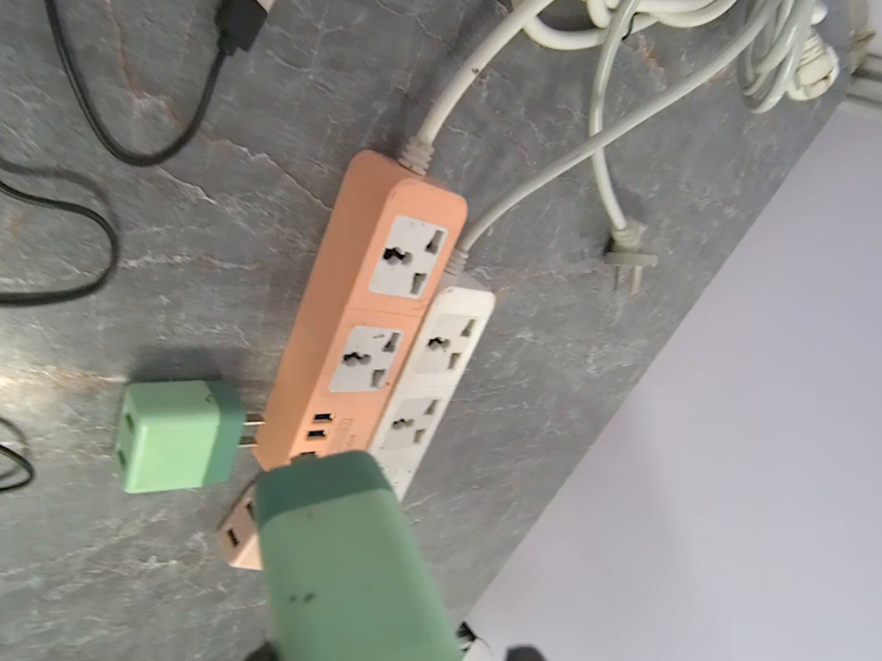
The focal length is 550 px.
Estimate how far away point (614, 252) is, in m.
0.391
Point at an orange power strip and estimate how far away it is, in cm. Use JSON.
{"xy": [380, 310], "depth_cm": 24.8}
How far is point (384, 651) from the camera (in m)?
0.074
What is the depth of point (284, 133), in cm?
21.1
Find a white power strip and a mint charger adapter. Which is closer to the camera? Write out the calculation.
White power strip: at (442, 363), depth ~ 29.9 cm
Mint charger adapter: at (354, 581), depth ~ 8.0 cm
Depths: 8.0 < 29.9
Answer: mint charger adapter
